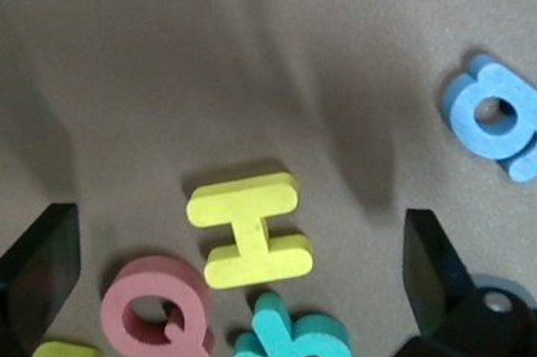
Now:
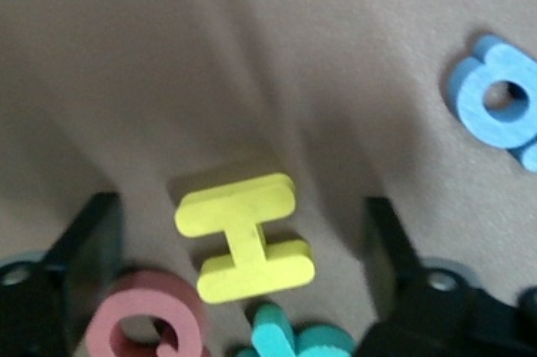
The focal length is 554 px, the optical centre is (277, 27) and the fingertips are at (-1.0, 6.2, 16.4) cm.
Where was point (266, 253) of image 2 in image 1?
[268, 245]
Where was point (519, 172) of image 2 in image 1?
[506, 182]
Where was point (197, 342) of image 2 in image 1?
[202, 323]
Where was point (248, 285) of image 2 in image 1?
[251, 273]
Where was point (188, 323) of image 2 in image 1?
[194, 306]
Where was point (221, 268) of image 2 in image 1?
[227, 256]
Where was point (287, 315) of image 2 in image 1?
[285, 302]
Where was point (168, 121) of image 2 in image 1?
[183, 119]
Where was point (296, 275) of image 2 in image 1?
[296, 266]
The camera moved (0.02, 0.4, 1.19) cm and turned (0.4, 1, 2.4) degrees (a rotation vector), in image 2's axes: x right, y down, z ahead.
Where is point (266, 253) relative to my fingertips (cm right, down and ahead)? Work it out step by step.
Match in image 1: (268, 245)
Lens distortion: small
With the camera's turn undone = (268, 245) rotated by (-0.4, -1, -2.4) degrees = (268, 250)
Disparity in y = 250 − 253 = -3 px, too small to triangulate
Estimated depth ≈ 14.6 cm
Right of the camera = (x − centre x) × depth ÷ focal length = (266 − 277) × 14.6 ÷ 554 = -0.3 cm
Down from the camera = (y − centre y) × depth ÷ focal length = (253 − 27) × 14.6 ÷ 554 = 6.0 cm
Offset = (right, down, depth) − fingertips = (-0.3, 6.0, 14.6) − (-1.0, 6.2, 16.4) = (0.7, -0.2, -1.8) cm
If I closed now, would that point be between the fingertips? yes
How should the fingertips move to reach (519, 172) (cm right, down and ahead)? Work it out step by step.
Match in image 1: (506, 182)
Lens distortion: small
With the camera's turn undone = (506, 182) rotated by (-0.4, -1, -2.4) degrees = (502, 176)
Disparity in x = 502 − 519 = -17 px
Pixels from centre = 502 − 277 = 225 px
Depth = (focal length × move right − pixels from centre × move ahead) ÷ disparity = (554 × 0.02 − 225 × 1.19) ÷ (-17) = (11.08 − 267.75) ÷ (-17) = -256.67 ÷ (-17) = 15.1 cm
Right of the camera = (x − centre x) × depth ÷ focal length = (519 − 277) × 15.1 ÷ 554 = 6.6 cm
Down from the camera = (y − centre y) × depth ÷ focal length = (172 − 27) × 15.1 ÷ 554 = 4.0 cm
Offset = (right, down, depth) − fingertips = (6.6, 4.0, 15.1) − (-1.0, 6.2, 16.4) = (7.6, -2.2, -1.3) cm
If I closed now, would that point be between the fingertips? no
